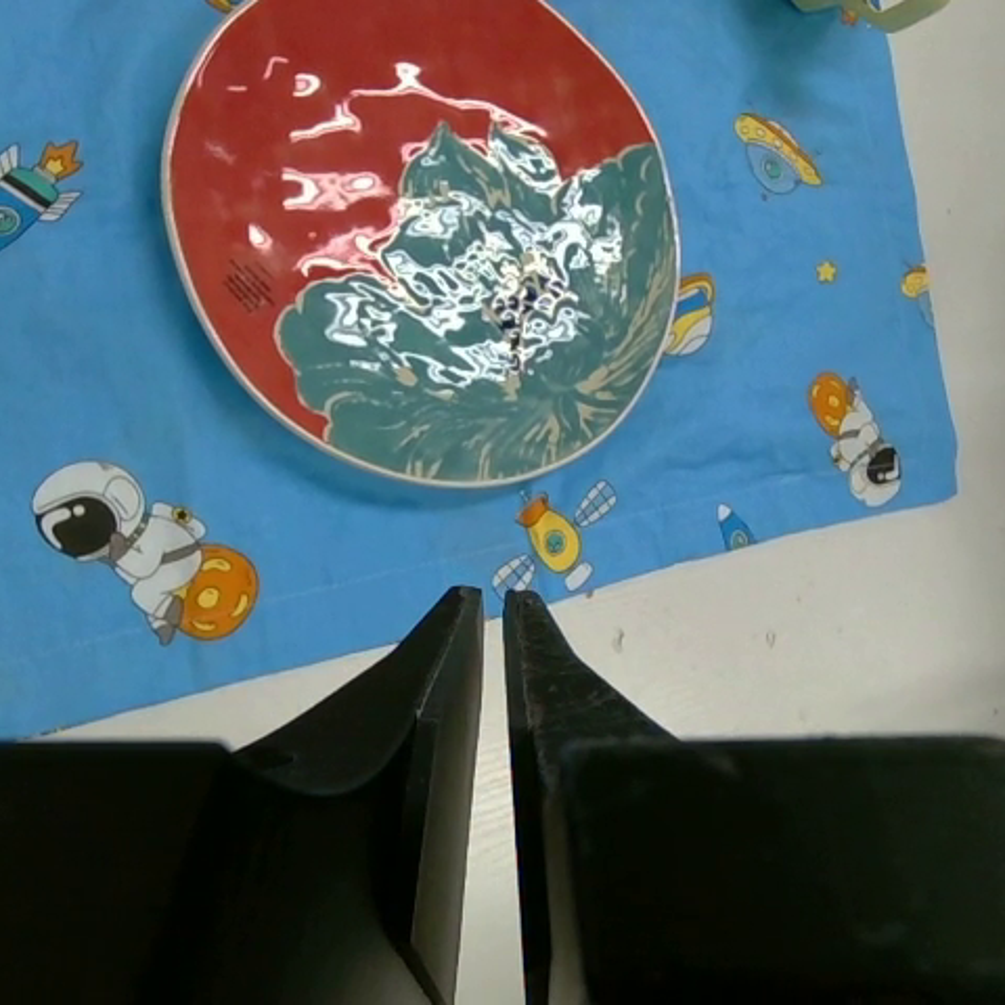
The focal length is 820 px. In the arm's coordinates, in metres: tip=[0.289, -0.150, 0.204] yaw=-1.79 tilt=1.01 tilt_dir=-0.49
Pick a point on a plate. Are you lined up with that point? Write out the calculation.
Plate: pixel (415, 231)
Where the gripper would land, going straight down: (314, 586)
Gap right in the image ≈ 0.037 m
Gap up in the image ≈ 0.146 m
Image right, in the arm's axes = (cos(yaw), sin(yaw)) = (cos(-1.79), sin(-1.79)) = (-0.217, -0.976)
Image up, in the arm's axes = (-sin(yaw), cos(yaw)) = (0.976, -0.217)
Move = gap right × image right + gap up × image up = 0.037 × (-0.217, -0.976) + 0.146 × (0.976, -0.217) = (0.134, -0.068) m
Goal = tip + move = (0.289, -0.150) + (0.134, -0.068) = (0.423, -0.218) m
Distance to move = √(0.134² + (-0.068)²) = 0.150 m
Lined up (within 0.02 m)? 0.150 ≥ 0.02, so no
